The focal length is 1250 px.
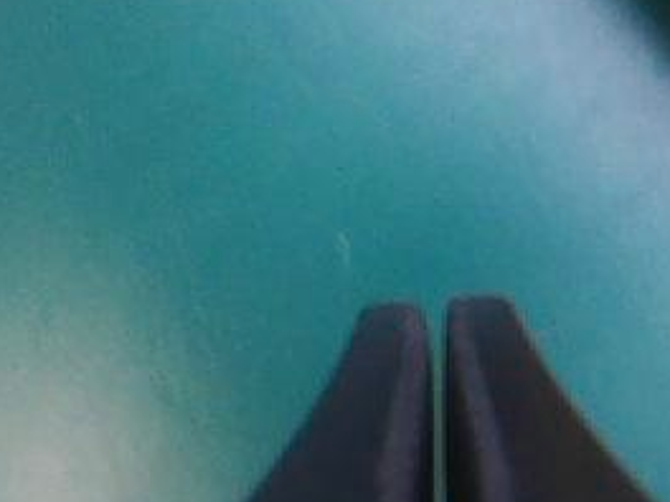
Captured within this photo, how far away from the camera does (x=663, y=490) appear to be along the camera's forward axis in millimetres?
296

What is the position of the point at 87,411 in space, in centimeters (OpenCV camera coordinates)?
(-5.8, 3.7, 31.2)

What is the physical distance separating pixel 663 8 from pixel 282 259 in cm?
10.9

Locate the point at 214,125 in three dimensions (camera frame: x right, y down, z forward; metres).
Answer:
(-0.029, -0.030, 0.304)

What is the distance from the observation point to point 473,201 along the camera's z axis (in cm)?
29.7

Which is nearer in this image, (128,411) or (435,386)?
(435,386)

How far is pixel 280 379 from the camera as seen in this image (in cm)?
30.5

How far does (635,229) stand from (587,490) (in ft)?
0.71

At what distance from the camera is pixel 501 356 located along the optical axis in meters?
0.10

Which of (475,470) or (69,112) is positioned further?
(69,112)

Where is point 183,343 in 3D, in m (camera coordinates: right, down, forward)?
(-0.035, 0.021, 0.308)

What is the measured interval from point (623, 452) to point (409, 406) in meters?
0.21

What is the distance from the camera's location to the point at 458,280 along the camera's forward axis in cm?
29.9

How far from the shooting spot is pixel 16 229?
0.31 metres

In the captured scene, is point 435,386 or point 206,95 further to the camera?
point 206,95

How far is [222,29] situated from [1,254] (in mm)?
76

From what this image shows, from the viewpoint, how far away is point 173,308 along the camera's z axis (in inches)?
12.11

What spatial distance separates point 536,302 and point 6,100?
0.14 meters

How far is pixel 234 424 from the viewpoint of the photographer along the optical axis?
0.31m

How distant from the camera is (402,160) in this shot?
0.30m

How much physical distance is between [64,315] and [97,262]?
0.048 feet
